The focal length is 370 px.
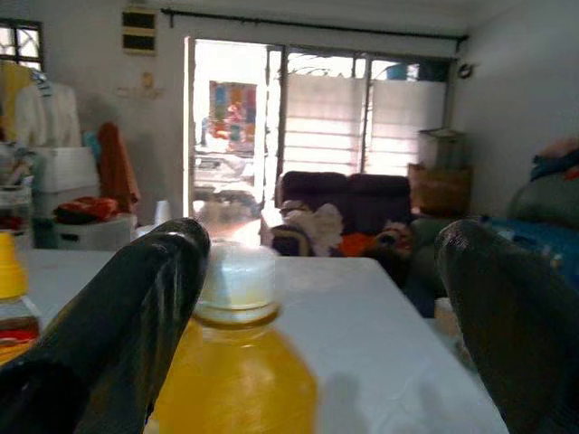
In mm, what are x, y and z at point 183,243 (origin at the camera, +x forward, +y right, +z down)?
(82, -24, 7)

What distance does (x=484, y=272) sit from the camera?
0.258 ft

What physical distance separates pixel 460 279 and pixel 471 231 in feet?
0.041

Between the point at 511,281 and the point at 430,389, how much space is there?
1.200 ft

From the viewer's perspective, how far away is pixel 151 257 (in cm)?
7.2

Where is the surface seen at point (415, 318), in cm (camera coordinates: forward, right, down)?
(54.2, 18.4, 15.4)

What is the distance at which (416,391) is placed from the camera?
0.375m

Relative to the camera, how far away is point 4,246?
27.5cm

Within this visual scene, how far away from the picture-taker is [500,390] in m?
0.075

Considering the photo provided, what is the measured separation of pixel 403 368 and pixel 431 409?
0.066m

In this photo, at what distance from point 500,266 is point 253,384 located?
8.1 cm

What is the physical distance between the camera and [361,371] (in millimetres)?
405

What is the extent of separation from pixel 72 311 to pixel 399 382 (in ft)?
1.301

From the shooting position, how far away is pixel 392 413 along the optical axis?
342 mm

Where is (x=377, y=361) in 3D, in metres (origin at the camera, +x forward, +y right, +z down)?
(0.425, 0.101, 0.170)

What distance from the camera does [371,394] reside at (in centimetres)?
36.7

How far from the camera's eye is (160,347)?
0.070 metres
